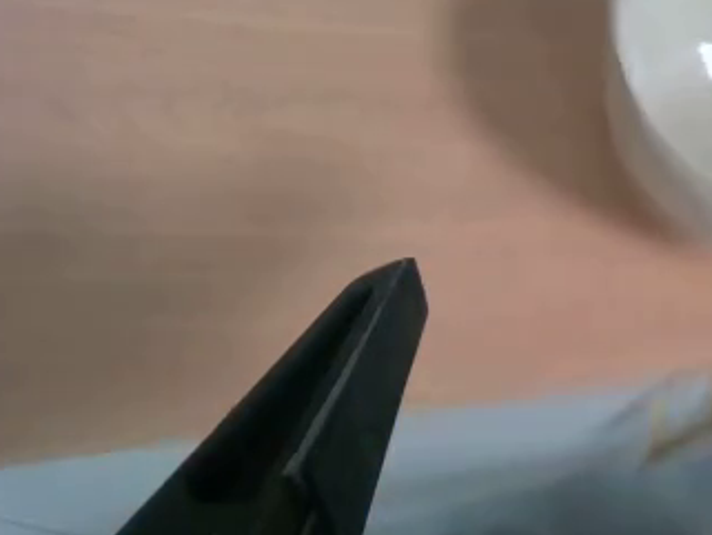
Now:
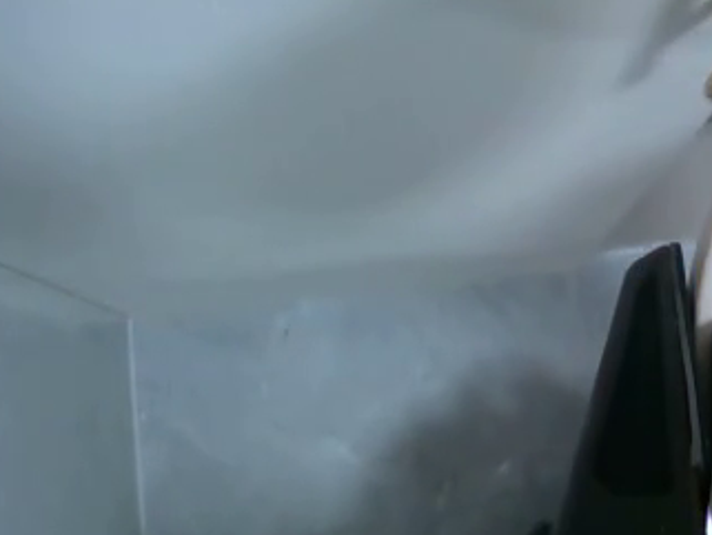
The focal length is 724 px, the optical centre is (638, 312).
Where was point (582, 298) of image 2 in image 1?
[542, 472]
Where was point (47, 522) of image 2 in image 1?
out of view
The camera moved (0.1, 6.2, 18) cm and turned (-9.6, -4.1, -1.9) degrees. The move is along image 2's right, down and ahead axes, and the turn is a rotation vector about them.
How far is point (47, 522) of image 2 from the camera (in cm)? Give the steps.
In image 1: out of view, so can't triangulate
Depth ≈ 49.2 cm
